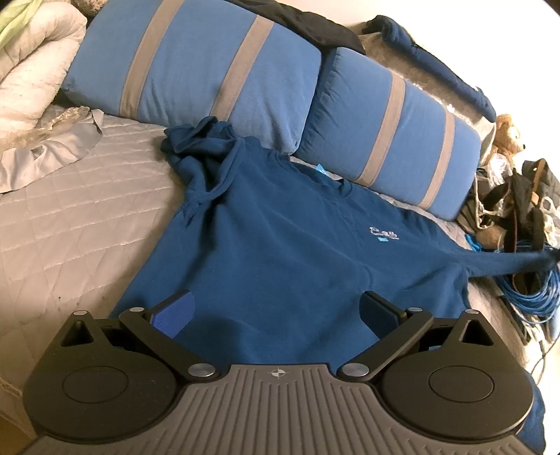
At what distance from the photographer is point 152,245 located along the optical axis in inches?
9.47

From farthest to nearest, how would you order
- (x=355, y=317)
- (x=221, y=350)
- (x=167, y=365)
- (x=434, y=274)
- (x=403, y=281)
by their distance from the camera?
(x=434, y=274) > (x=403, y=281) > (x=355, y=317) > (x=221, y=350) > (x=167, y=365)

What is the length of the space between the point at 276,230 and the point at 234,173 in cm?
9.4

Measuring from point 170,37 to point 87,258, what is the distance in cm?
45.1

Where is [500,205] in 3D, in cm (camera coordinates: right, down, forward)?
(69.3, -8.6, 58.3)

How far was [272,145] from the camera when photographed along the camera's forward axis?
537mm

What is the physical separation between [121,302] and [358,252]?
0.987ft

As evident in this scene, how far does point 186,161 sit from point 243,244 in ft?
0.589

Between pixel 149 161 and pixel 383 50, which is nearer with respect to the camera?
pixel 149 161

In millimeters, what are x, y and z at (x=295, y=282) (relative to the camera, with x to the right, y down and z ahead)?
(18, 49, 258)

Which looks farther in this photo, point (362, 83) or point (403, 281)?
point (362, 83)

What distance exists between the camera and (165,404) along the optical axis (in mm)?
45

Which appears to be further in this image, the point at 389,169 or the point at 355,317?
the point at 389,169

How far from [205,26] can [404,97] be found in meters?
0.488

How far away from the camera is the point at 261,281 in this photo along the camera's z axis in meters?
0.242

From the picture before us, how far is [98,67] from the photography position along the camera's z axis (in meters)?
0.341

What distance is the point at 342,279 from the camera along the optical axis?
0.288m

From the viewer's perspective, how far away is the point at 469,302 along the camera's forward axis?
1.165 ft

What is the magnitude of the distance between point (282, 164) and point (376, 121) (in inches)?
10.50

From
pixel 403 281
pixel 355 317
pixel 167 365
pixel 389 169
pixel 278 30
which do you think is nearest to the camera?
pixel 167 365

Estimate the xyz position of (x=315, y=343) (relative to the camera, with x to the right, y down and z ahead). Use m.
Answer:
(0.033, 0.095, 0.210)

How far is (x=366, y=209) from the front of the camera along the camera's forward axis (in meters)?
0.508

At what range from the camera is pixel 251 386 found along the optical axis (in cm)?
5.4
